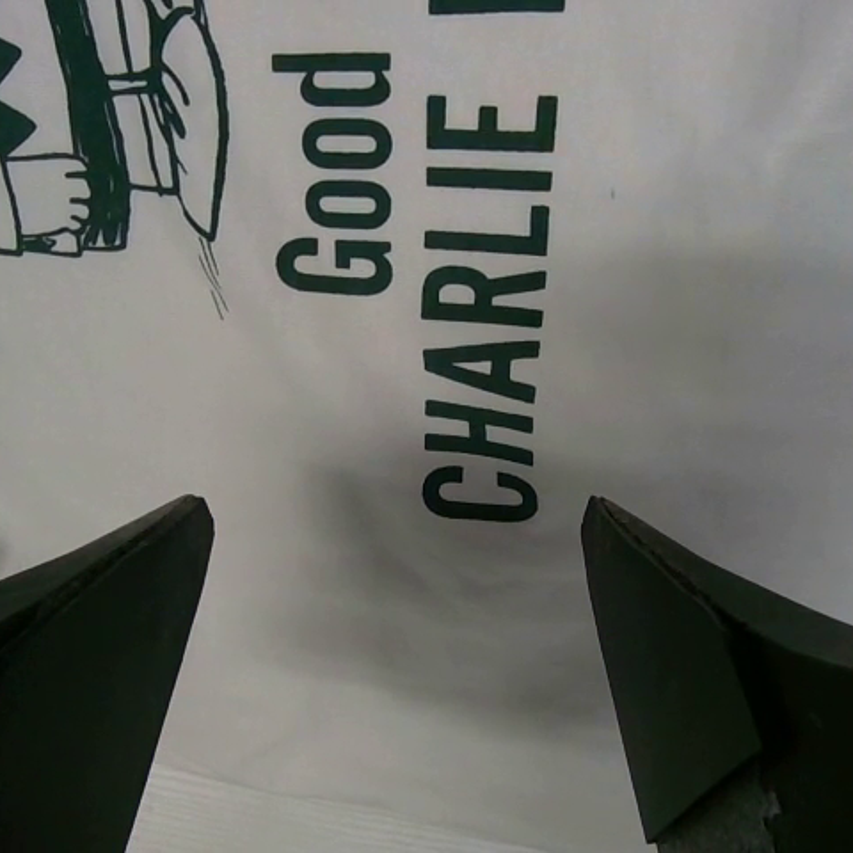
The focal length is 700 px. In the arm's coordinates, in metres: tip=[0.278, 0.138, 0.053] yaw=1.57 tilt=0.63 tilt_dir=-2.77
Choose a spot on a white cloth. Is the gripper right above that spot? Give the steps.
White cloth: pixel (763, 372)
Going straight down, the gripper lands at: (440, 456)
Gap right in the image ~ 0.076 m
Gap up in the image ~ 0.028 m
Image right, in the arm's axes = (cos(yaw), sin(yaw)) = (cos(1.57), sin(1.57)) = (0.001, 1.000)
Image up, in the arm's axes = (-sin(yaw), cos(yaw)) = (-1.000, 0.001)
Move = gap right * image right + gap up * image up = 0.076 * (0.001, 1.000) + 0.028 * (-1.000, 0.001) = (-0.028, 0.076) m
New position = tip + move = (0.278, 0.138) + (-0.028, 0.076) = (0.250, 0.214) m
Length of the move = sqrt((-0.028)**2 + 0.076**2) = 0.081 m
Lined up (within 0.02 m)? 0.081 >= 0.02, so no
